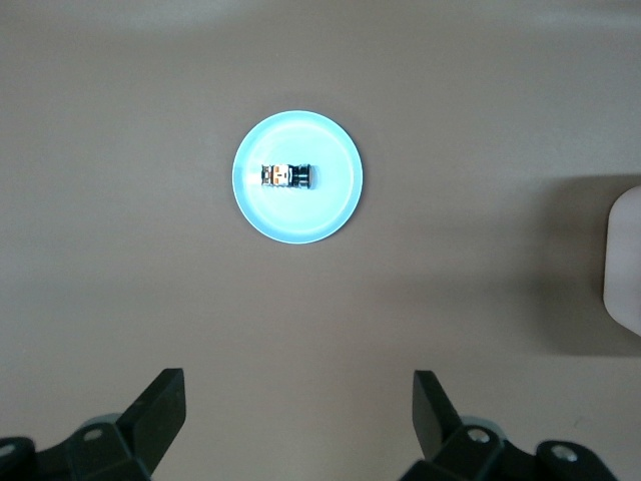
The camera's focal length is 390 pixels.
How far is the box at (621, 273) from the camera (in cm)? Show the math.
Physical size ≈ 17.1 cm
Edge pixels: (621, 194), (621, 325)
Size in the image = 325 − 194 = 131 px
Depth = focal length × physical size ÷ size in the image = 390 × 17.1 ÷ 131 = 50.9 cm
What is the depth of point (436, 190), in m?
0.55
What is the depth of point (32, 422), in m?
0.66
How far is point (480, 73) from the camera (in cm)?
52.6
